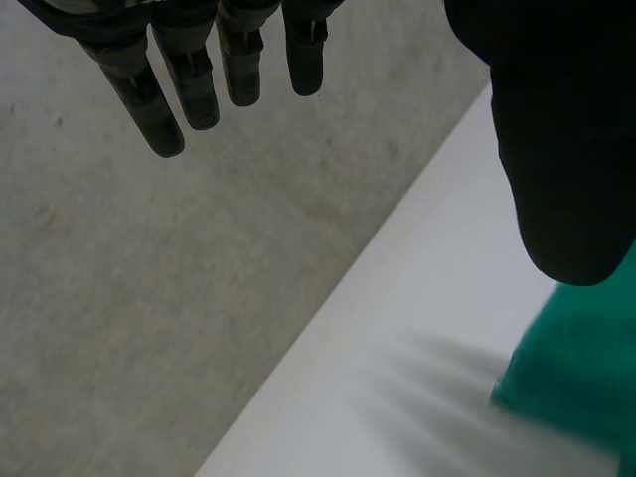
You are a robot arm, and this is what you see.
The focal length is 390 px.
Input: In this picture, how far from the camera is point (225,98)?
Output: Approx. 64.0 centimeters.
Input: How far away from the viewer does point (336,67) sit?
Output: Approx. 70.0 centimeters.
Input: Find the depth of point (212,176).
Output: Approx. 62.8 centimeters.
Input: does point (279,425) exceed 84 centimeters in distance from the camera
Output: No.
